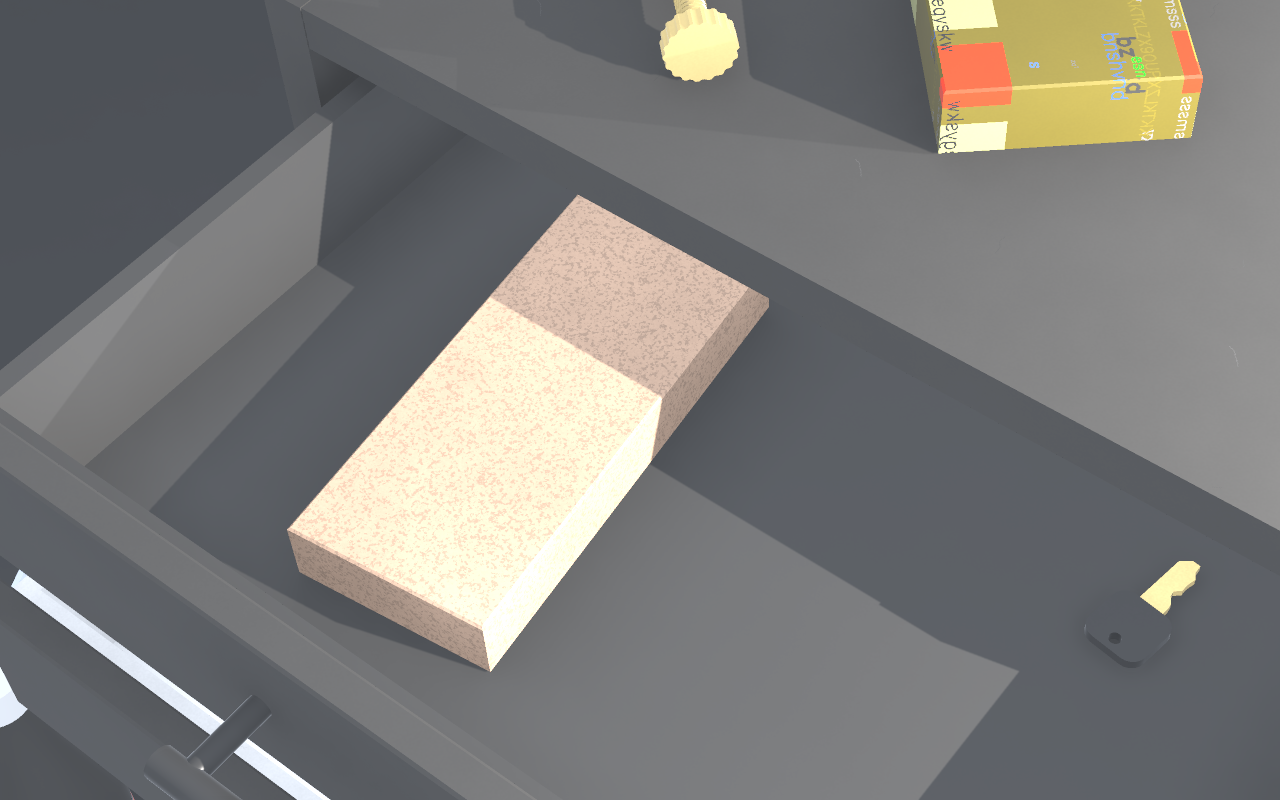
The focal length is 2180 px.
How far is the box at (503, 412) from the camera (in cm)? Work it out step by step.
Physical size ≈ 7.5 cm
Endpoints: (435, 360), (620, 501)
Size in pixels = sqrt((620 - 435)^2 + (501 - 360)^2) = 233 px
Distance = focal length * physical size / size in pixels = 2180 * 7.5 / 233 = 70.2 cm
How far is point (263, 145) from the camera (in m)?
1.326
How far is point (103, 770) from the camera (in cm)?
88.5
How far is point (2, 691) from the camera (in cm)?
81.5
